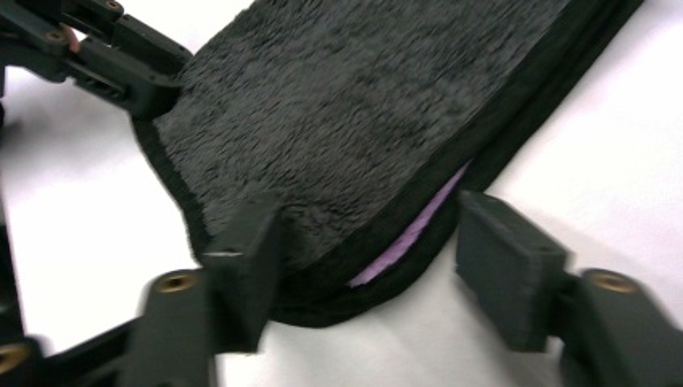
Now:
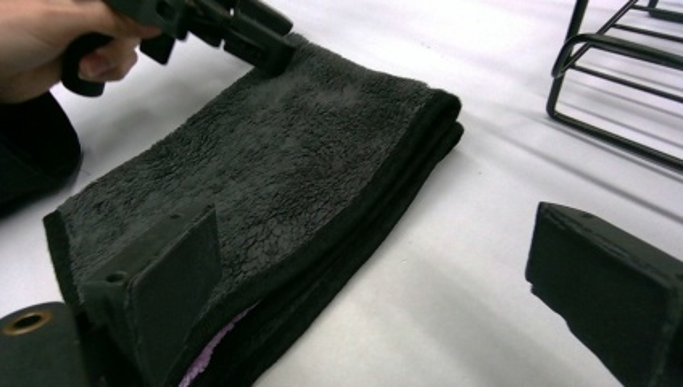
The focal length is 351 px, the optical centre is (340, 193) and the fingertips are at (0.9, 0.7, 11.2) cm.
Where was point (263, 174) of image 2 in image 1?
[402, 27]
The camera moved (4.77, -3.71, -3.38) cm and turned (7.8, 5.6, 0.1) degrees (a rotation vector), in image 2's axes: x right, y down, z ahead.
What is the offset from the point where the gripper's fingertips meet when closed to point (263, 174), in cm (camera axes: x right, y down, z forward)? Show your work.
In image 1: (402, 27)
Lens distortion: small
Without the rotation = (402, 27) rotated by (-7.8, -5.6, -0.1) degrees = (365, 84)
Shift in x = 365 - 263 = 102 px
Pixels from centre = 365 - 340 = 25 px
Depth = (focal length * move right - pixels from centre * move ahead) / shift = (351 * 4.77 - 25 * (-3.38)) / 102 = (1674.27 - (-84.5)) / 102 = 1758.77 / 102 = 17.2 cm
Right of the camera = (x - centre x) * depth / focal length = (263 - 340) * 17.2 / 351 = -3.8 cm
Down from the camera = (y - centre y) * depth / focal length = (174 - 193) * 17.2 / 351 = -0.9 cm
Offset = (right, down, depth) - fingertips = (-3.8, -0.9, 17.2) - (0.9, 0.7, 11.2) = (-4.7, -1.6, 6.0) cm
Between the fingers? no
